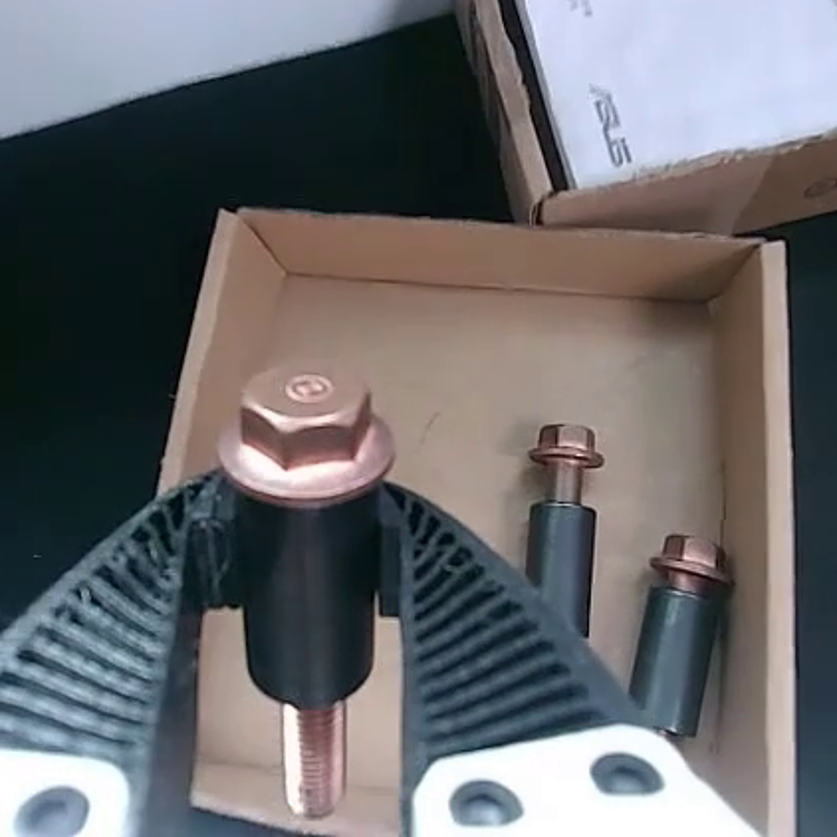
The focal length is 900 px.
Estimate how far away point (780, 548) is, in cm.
20.3
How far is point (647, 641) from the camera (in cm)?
22.2
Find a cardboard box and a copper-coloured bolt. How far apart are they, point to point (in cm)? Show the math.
Cardboard box: at (482, 332), depth ≈ 27.2 cm
Copper-coloured bolt: at (566, 451), depth ≈ 23.9 cm
Gap across the image ≈ 3.6 cm
Depth gap = 27.2 − 23.9 = 3.3 cm
Total distance = √(gap across the image² + depth gap²) = √(3.6² + 3.3²) = 4.9 cm
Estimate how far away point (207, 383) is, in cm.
24.8
